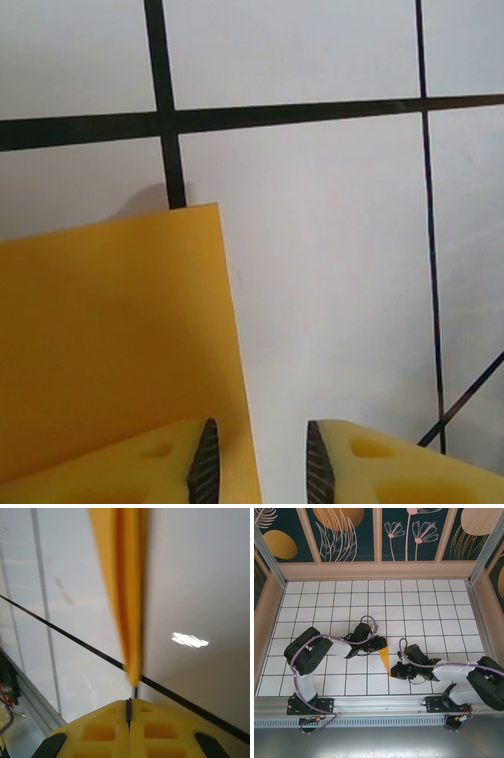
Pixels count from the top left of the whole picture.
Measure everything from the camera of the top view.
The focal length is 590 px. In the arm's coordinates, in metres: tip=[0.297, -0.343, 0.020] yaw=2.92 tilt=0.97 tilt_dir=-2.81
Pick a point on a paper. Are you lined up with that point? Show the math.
Paper: pixel (3, 347)
Spot straight below the gripper: (211, 429)
Offset right in the picture: about -0.037 m
Offset up in the picture: about 0.020 m
Picture right, in the arm's axes = (cos(yaw), sin(yaw)) = (cos(2.92), sin(2.92)) = (-0.976, 0.220)
Picture up, in the arm's axes = (-sin(yaw), cos(yaw)) = (-0.220, -0.976)
Move = offset right * picture right + offset up * picture up = -0.037 * (-0.976, 0.220) + 0.020 * (-0.220, -0.976) = (0.032, -0.028) m
New position = tip + move = (0.297, -0.343) + (0.032, -0.028) = (0.329, -0.371) m
Distance to move = sqrt(0.032^2 + (-0.028)^2) = 0.043 m
Lined up (within 0.02 m)? 0.043 >= 0.02, so no
